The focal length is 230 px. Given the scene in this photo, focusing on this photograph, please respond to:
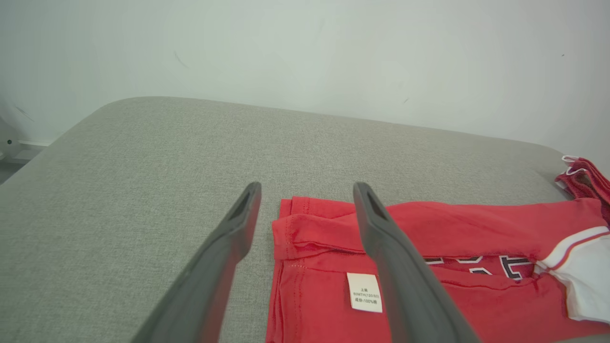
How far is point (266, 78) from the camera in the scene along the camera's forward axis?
0.557 metres

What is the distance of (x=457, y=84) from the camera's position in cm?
59.0

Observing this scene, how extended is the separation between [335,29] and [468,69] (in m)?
0.357

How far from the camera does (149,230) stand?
0.206 meters

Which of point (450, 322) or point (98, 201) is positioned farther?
point (98, 201)

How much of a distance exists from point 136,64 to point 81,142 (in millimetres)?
318

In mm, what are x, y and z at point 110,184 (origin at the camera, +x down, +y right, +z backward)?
(22, -202, -241)

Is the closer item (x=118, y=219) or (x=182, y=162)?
(x=118, y=219)

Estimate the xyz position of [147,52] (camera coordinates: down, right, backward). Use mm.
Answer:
(-251, -344, -511)

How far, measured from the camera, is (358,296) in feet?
0.579

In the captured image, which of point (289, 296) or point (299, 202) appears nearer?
point (289, 296)

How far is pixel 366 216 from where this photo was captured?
8.3cm

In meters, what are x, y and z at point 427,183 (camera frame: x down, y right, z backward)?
(0.026, 0.168, -0.308)

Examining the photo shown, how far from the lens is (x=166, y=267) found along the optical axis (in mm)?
185

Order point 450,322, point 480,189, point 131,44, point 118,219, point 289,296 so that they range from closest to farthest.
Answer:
point 450,322
point 289,296
point 118,219
point 480,189
point 131,44

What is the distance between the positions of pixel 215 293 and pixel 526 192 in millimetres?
454

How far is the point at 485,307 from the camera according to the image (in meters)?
0.193

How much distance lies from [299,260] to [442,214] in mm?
152

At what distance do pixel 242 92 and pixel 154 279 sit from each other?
47.9cm

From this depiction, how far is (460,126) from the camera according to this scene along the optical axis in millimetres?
666

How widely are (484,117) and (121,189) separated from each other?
0.839m

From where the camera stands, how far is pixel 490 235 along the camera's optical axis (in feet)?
0.747

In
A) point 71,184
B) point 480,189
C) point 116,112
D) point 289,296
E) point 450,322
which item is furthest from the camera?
point 116,112
